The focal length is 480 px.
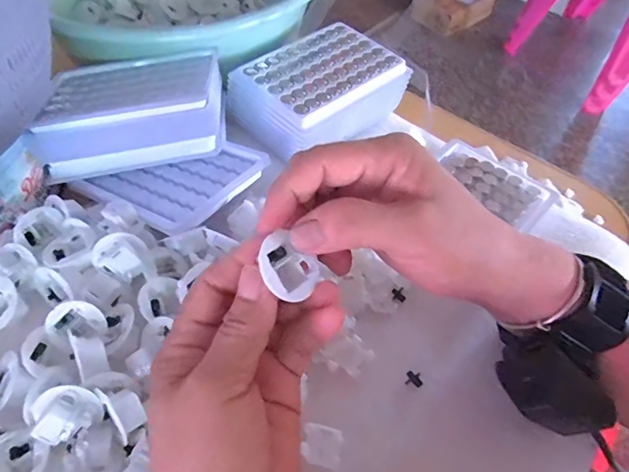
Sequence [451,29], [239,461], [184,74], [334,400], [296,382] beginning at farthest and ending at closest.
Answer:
[451,29] → [184,74] → [334,400] → [296,382] → [239,461]

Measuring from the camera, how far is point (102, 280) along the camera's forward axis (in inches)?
11.77

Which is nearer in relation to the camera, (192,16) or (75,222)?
(75,222)

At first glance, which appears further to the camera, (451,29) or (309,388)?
(451,29)

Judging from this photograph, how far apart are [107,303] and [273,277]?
0.142 metres

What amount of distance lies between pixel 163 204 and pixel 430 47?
1.828m

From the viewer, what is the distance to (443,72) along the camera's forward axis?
160.9 cm

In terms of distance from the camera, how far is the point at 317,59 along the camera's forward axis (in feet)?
1.329

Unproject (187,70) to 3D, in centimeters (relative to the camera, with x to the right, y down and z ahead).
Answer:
(-9.6, -12.5, 36.4)

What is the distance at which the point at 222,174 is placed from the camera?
0.352m

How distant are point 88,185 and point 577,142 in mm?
1470

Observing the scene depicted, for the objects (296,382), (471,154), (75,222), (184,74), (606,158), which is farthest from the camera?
(606,158)

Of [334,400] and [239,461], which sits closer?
[239,461]

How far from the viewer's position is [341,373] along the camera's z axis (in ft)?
0.944

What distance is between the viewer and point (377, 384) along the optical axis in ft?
0.937

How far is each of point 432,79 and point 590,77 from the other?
1.660 ft

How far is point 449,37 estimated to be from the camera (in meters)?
1.860

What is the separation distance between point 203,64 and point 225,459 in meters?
0.293

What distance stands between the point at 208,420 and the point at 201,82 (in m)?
0.247

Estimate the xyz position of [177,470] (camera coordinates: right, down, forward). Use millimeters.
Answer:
(-52, 88, 182)

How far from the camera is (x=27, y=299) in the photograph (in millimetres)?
307

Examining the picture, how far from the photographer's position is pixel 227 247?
31.9cm

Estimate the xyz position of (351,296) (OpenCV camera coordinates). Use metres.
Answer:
(0.024, 0.039, 0.312)
